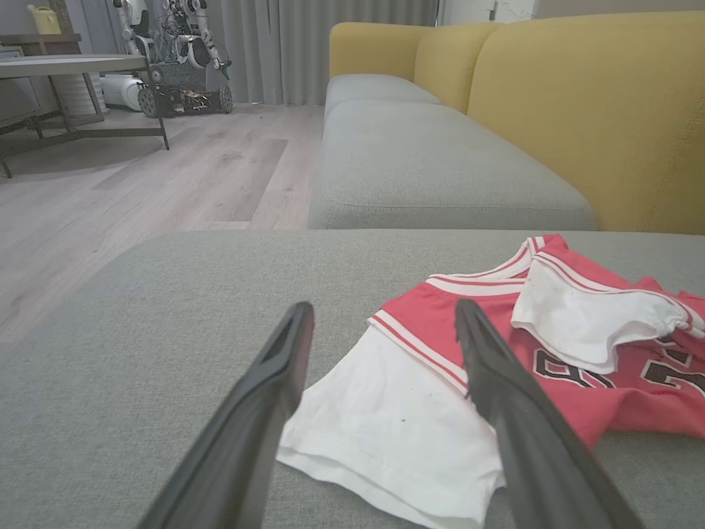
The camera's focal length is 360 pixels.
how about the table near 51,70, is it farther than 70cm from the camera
yes
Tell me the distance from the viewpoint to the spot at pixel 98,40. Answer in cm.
326cm
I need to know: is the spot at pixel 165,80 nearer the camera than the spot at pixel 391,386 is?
no
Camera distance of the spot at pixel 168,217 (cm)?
136cm
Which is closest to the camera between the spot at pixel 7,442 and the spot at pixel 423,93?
the spot at pixel 7,442
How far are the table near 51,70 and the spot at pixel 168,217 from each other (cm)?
96cm
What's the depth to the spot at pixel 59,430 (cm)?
23cm
